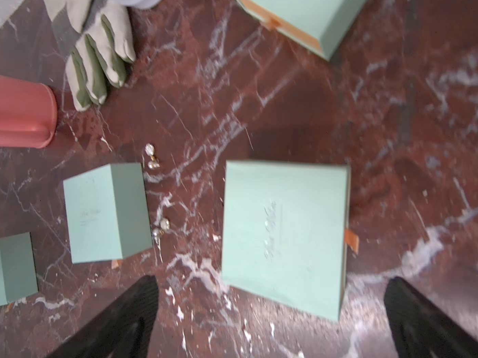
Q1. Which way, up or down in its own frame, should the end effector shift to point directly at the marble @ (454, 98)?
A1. up

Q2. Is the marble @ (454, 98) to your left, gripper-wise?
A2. no

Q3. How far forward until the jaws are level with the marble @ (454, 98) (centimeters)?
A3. 8.9

